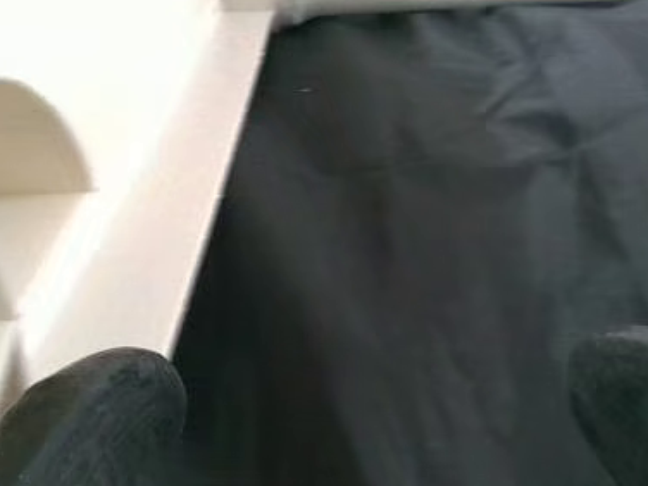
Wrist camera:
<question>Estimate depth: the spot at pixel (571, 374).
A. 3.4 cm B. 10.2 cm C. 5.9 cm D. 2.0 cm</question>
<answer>B.</answer>
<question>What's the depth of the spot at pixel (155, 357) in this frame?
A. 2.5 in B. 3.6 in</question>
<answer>B.</answer>
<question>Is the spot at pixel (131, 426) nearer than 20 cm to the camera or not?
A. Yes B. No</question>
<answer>A.</answer>
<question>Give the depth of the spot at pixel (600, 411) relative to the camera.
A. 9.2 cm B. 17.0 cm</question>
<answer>A.</answer>
